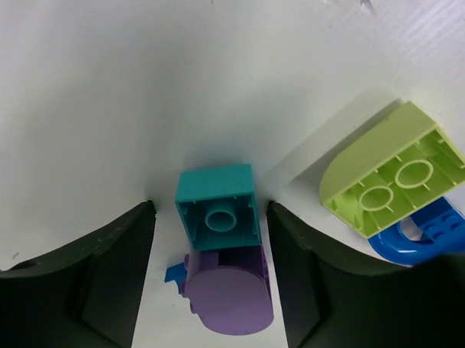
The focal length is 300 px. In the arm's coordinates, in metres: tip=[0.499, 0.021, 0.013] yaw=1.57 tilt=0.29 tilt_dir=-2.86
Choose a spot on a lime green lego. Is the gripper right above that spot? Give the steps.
Lime green lego: at (405, 163)
Going straight down, the gripper lands at: (209, 209)
Offset right in the picture ~ 0.075 m
Offset up in the picture ~ 0.040 m
Picture right, in the arm's axes = (cos(yaw), sin(yaw)) = (cos(1.57), sin(1.57)) = (0.001, 1.000)
Picture up, in the arm's axes = (-sin(yaw), cos(yaw)) = (-1.000, 0.001)
Move = offset right * picture right + offset up * picture up = 0.075 * (0.001, 1.000) + 0.040 * (-1.000, 0.001) = (-0.040, 0.075) m
Target = tip + move = (0.499, 0.021) + (-0.040, 0.075) = (0.459, 0.096) m
Length of the move = sqrt((-0.040)**2 + 0.075**2) = 0.085 m
Lined up (within 0.02 m)? 0.085 >= 0.02, so no
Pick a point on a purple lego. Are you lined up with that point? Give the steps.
Purple lego: at (226, 286)
Going straight down, the gripper lands at: (209, 209)
Offset right in the picture ~ 0.010 m
Offset up in the picture ~ -0.020 m
Picture right, in the arm's axes = (cos(yaw), sin(yaw)) = (cos(1.57), sin(1.57)) = (0.001, 1.000)
Picture up, in the arm's axes = (-sin(yaw), cos(yaw)) = (-1.000, 0.001)
Move = offset right * picture right + offset up * picture up = 0.010 * (0.001, 1.000) + (-0.020) * (-1.000, 0.001) = (0.020, 0.010) m
Target = tip + move = (0.499, 0.021) + (0.020, 0.010) = (0.519, 0.031) m
Length of the move = sqrt(0.020**2 + 0.010**2) = 0.022 m
Lined up (within 0.02 m)? 0.022 >= 0.02, so no
